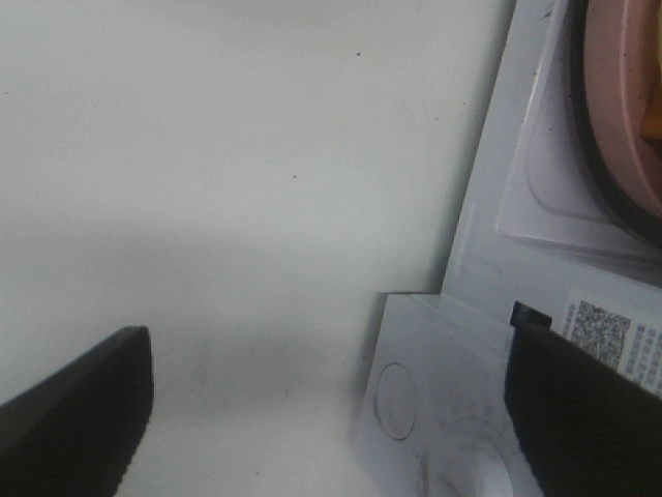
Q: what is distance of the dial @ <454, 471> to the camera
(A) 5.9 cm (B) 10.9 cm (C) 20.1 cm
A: (C)
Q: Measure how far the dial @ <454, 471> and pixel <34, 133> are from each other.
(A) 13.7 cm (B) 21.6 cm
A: (B)
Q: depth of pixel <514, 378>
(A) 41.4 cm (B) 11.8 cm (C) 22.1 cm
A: (B)
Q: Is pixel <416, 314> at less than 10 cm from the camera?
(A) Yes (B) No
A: (B)
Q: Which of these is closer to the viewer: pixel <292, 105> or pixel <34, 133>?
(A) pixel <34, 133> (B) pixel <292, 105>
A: (A)
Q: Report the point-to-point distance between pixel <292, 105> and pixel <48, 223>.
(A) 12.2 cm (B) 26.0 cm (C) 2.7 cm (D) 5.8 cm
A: (A)
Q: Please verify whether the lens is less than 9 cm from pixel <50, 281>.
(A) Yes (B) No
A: (B)
